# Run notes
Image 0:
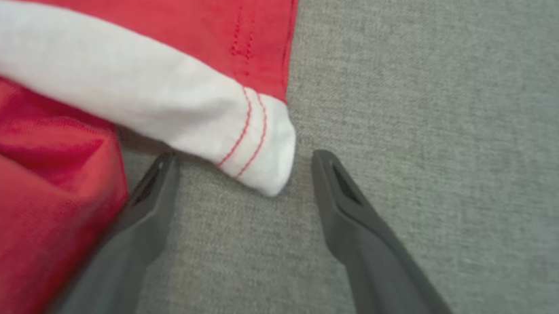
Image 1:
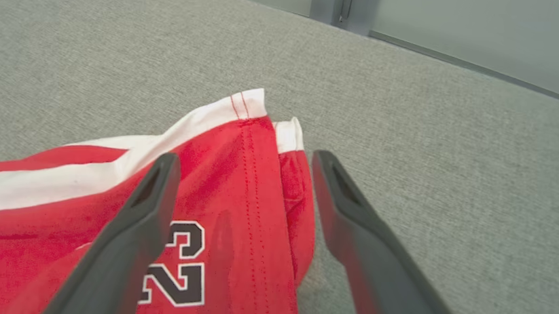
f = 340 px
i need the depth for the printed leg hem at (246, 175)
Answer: About 17.1 cm.
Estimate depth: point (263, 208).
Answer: About 16.4 cm.
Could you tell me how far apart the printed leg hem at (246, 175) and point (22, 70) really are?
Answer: About 19.1 cm.
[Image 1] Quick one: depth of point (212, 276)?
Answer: About 15.1 cm.
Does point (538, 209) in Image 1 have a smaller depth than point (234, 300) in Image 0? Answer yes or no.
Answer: No.
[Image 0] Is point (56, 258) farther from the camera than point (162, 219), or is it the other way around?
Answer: Point (162, 219).
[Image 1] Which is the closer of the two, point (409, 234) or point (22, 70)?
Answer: Point (409, 234).
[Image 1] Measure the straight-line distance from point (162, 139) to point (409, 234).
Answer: About 13.4 cm.
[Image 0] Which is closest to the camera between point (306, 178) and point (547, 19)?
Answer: Point (306, 178).
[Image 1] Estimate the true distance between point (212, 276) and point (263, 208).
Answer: About 3.9 cm.
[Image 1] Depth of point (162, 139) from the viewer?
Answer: About 17.4 cm.
